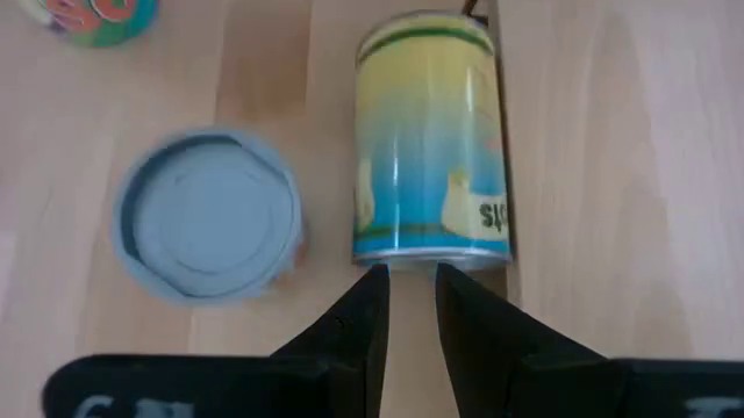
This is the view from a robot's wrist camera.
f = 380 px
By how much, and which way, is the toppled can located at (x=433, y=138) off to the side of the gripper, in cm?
Approximately 1.2 centimeters to the right.
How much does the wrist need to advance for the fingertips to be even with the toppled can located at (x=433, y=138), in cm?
Around 4.7 centimeters to go.
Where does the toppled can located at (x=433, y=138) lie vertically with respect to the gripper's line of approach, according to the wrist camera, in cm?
Approximately 3.3 centimeters up.
